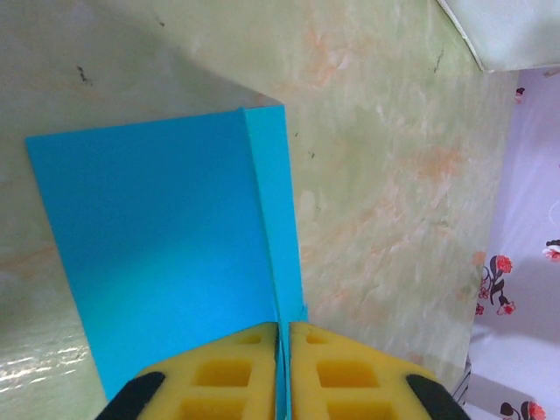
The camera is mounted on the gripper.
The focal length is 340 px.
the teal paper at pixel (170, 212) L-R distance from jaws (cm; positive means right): -3.4
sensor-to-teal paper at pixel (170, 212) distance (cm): 10.2
